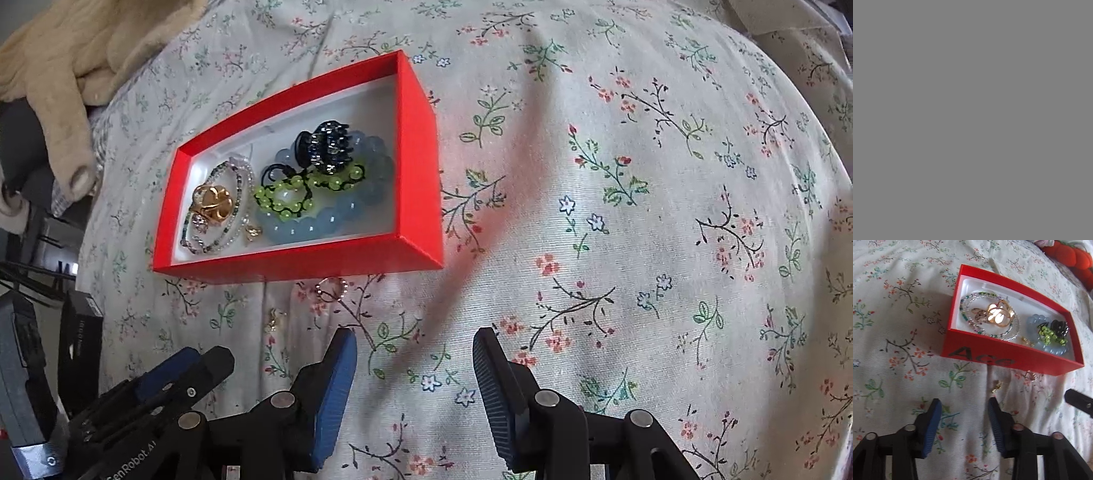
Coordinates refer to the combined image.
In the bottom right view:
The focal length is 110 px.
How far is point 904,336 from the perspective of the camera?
130mm

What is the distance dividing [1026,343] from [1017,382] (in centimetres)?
5.1

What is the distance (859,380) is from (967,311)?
12.9 cm

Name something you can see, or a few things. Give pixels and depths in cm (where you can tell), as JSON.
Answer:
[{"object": "orange plush toy", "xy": [1076, 260]}, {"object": "gold earring", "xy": [997, 386], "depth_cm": 15.5}, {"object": "red box", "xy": [1002, 358], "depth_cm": 13.8}, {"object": "small ring", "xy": [1031, 376]}, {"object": "blue bead bracelet", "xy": [1052, 349]}]

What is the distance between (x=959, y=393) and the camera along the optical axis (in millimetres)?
137

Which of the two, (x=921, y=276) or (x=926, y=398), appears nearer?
(x=926, y=398)

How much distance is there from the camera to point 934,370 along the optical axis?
0.13m

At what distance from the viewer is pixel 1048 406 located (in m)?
0.16

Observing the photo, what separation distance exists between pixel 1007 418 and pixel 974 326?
8.4 centimetres

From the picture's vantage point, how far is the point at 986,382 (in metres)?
0.15

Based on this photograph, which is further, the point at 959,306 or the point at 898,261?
the point at 898,261

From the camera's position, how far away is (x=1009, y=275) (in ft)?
0.81

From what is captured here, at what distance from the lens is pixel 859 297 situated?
121mm

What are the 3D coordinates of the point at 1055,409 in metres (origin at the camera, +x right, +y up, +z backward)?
(0.124, -0.071, -0.165)

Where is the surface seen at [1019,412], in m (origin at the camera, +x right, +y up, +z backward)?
(0.057, -0.063, -0.149)

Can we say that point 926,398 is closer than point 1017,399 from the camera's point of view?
Yes

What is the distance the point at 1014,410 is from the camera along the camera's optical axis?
5.87 inches

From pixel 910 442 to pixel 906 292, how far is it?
0.558 ft
